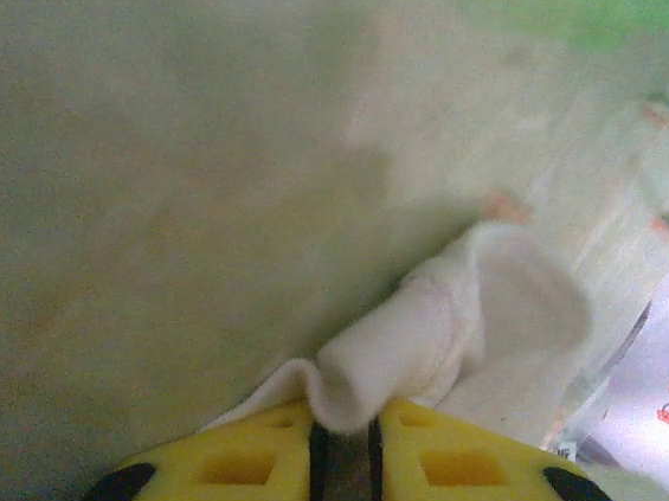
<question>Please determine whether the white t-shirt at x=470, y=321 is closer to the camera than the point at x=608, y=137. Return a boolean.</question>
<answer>True</answer>
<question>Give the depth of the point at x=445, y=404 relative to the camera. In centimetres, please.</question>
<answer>10.4</answer>
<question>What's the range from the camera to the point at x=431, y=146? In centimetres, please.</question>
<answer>7.6</answer>
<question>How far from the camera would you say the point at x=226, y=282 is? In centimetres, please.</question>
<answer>6.1</answer>
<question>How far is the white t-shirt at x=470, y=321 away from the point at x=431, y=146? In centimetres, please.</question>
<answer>4.2</answer>
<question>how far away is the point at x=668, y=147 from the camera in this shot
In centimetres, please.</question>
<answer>19.6</answer>
